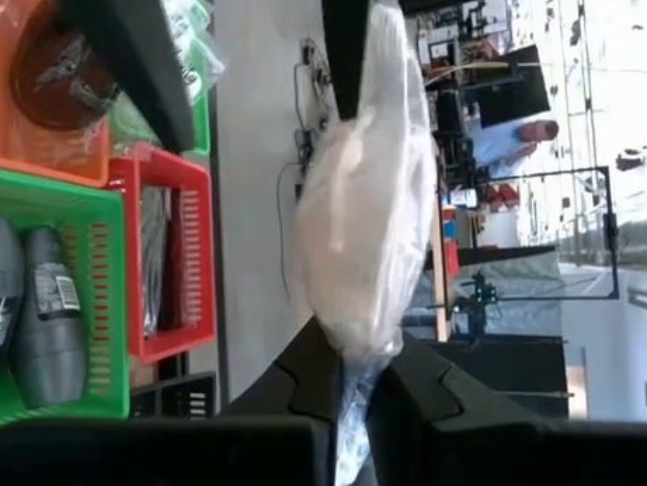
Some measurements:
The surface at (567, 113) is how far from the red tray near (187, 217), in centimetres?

about 386.9 centimetres

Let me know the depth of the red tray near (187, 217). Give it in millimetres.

about 401 millimetres

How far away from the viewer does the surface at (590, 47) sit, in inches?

about 139.1 inches

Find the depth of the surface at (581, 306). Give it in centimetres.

about 348.2 centimetres

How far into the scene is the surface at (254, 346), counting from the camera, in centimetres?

about 225.0 centimetres

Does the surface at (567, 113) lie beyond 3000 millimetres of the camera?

yes

